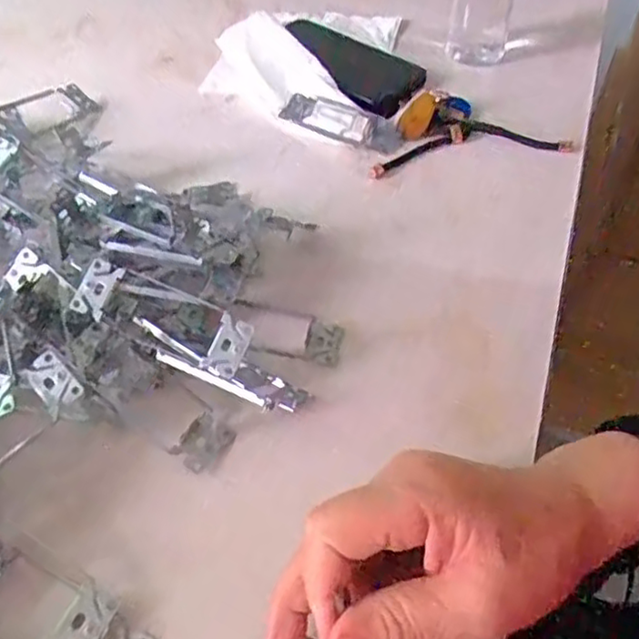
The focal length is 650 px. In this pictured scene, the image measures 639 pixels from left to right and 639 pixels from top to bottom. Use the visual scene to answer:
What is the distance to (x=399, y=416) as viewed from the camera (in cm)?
37.3

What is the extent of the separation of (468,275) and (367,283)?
2.73 inches

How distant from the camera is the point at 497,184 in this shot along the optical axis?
49.1 cm

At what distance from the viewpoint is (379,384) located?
385mm

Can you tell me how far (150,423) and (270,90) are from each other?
0.338 meters

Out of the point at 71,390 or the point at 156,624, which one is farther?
the point at 71,390

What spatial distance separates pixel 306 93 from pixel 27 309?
310 millimetres

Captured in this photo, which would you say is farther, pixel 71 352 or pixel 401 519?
pixel 71 352

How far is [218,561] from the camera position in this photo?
0.318 metres

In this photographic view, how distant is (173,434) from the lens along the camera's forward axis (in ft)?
1.162

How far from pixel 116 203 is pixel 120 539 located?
223mm

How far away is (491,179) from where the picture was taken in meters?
0.495

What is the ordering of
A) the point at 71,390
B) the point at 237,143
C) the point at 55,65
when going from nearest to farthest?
the point at 71,390 → the point at 237,143 → the point at 55,65

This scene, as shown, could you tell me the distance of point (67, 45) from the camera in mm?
647

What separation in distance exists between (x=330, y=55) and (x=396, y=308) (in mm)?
336

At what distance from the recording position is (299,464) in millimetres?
349

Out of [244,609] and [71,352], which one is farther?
[71,352]

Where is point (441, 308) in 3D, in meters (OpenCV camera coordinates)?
(0.080, -0.007, 0.427)

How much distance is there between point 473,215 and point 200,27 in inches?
14.44

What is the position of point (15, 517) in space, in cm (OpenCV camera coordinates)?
(-15.4, 10.1, 33.1)

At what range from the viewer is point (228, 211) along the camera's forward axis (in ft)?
1.450

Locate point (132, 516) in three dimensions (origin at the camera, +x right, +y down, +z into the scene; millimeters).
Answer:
(-95, 100, 331)

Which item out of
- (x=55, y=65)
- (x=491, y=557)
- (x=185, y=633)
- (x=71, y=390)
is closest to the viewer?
(x=491, y=557)
